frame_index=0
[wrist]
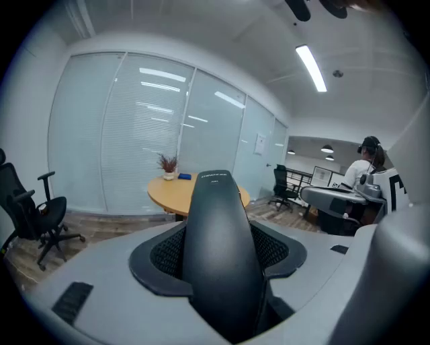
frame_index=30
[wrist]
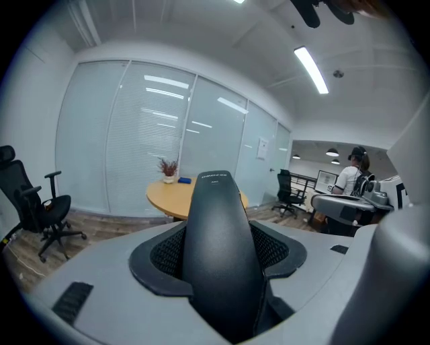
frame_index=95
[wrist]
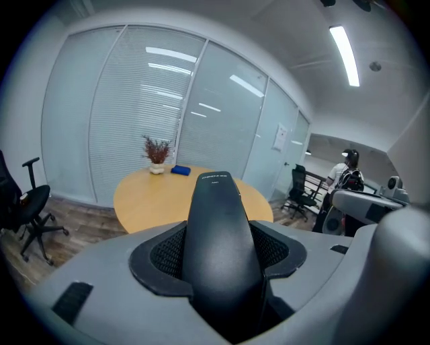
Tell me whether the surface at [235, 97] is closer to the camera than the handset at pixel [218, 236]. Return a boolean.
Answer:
False
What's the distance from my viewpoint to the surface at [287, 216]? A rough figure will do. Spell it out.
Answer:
Six feet.
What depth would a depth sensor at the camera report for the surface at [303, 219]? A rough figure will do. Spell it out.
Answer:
Six feet.
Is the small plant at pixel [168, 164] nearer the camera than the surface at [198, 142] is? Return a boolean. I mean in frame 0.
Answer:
True
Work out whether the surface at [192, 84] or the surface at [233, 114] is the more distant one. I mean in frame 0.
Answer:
The surface at [233, 114].
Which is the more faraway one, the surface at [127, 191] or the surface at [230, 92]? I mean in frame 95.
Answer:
The surface at [230, 92].
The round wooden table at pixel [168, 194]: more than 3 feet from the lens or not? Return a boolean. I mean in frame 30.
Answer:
False
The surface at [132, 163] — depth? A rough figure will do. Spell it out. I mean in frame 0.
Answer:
Four feet.
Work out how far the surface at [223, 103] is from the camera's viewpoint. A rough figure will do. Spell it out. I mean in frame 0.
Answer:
Five feet.
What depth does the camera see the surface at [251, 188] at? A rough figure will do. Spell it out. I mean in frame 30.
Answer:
Seven feet.
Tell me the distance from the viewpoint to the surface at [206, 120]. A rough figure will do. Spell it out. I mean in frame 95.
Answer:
Four feet.
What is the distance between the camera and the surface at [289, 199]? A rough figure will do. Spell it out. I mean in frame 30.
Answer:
Seven feet.
